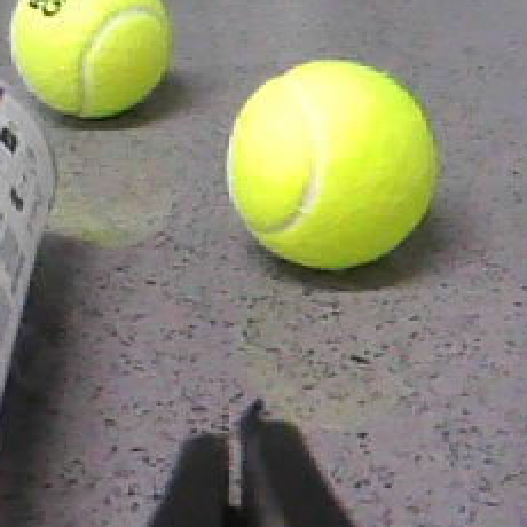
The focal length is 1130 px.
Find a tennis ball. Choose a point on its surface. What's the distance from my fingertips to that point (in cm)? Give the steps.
Where the fingertips would meet: pixel (251, 514), depth ≈ 11.7 cm
Tennis ball: pixel (333, 150), depth ≈ 33.4 cm
Forward = object depth - fingertip depth = 33.4 - 11.7 = 21.7 cm
Right of the fingertips ≈ 3.0 cm
Down from the fingertips ≈ -4.8 cm
Distance = √(forward² + right² + down²) = √(21.7² + 3.0² + (-4.8)²) = 22.4 cm
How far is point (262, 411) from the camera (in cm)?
30.4
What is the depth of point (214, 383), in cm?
31.5
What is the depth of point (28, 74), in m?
0.474
